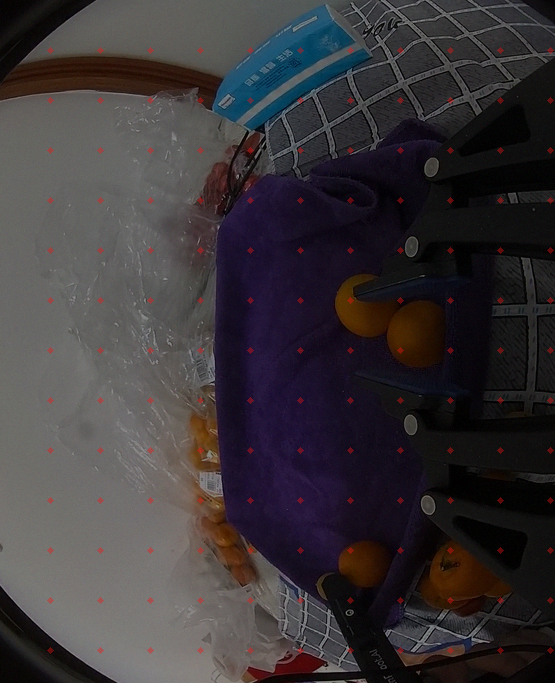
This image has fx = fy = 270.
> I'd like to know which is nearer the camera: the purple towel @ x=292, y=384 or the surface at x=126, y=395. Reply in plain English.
The purple towel @ x=292, y=384 is closer to the camera.
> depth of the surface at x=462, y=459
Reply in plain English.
About 5.1 centimeters from the camera.
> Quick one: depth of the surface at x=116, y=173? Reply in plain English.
Looks like 29.6 centimeters.
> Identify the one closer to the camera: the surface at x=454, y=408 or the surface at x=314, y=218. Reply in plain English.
I'd say the surface at x=454, y=408.
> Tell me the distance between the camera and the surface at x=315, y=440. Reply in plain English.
It's 19.4 centimeters away.
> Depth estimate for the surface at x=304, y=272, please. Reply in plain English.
Depth: 19.5 centimeters.
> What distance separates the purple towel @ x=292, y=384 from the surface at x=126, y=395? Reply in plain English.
The distance is about 21.7 centimeters.
